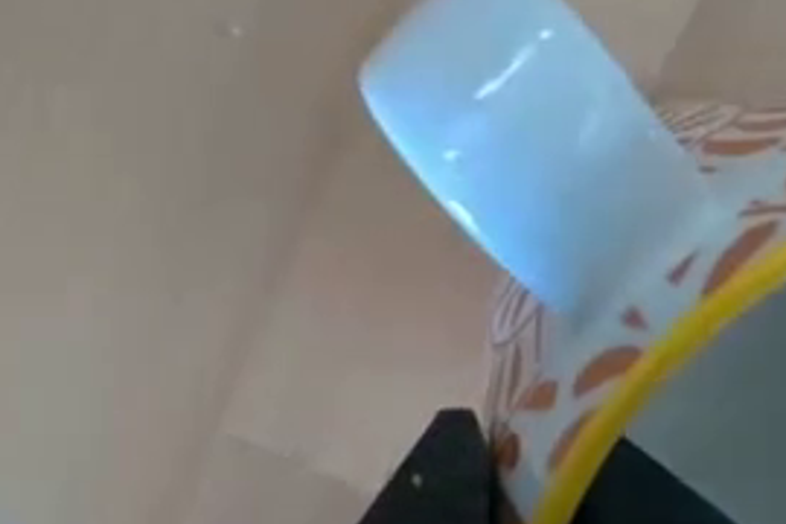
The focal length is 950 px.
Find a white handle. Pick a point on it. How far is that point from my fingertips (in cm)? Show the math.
Where the fingertips would meet: at (483, 469), depth: about 10.9 cm
White handle: at (540, 147), depth: about 8.8 cm
Ahead = object depth - fingertip depth = 8.8 - 10.9 = -2.1 cm
Right of the fingertips: about 0.3 cm
Down from the fingertips: about -3.4 cm
Straight-line distance = sqrt(ahead^2 + right^2 + down^2) = sqrt((-2.1)^2 + 0.3^2 + (-3.4)^2) = 4.0 cm
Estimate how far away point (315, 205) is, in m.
0.172
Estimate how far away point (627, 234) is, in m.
0.090
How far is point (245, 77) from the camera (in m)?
0.166
